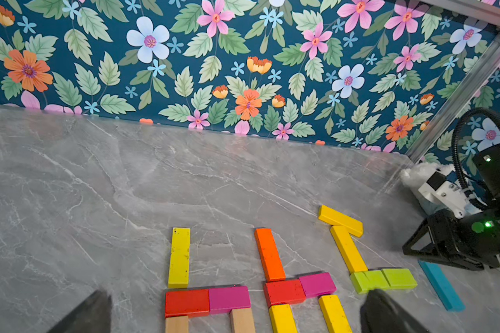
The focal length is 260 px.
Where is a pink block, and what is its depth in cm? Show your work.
Pixel: (230, 297)
Endpoints: (209, 301), (249, 297)
Apparent span = sqrt((249 - 209)^2 + (301 - 297)^2) = 40 px
True span: about 5.8 cm
Distance = focal length * true span / apparent span = 260 * 5.8 / 40 = 37.7 cm
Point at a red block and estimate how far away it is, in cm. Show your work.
Pixel: (184, 302)
Endpoints: (165, 304), (209, 302)
Apparent span = sqrt((209 - 165)^2 + (304 - 302)^2) = 44 px
True span: about 5.9 cm
Distance = focal length * true span / apparent span = 260 * 5.9 / 44 = 34.9 cm
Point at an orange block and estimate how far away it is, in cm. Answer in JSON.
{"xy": [264, 236], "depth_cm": 47.0}
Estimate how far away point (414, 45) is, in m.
0.62
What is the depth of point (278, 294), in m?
0.40
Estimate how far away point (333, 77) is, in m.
0.66
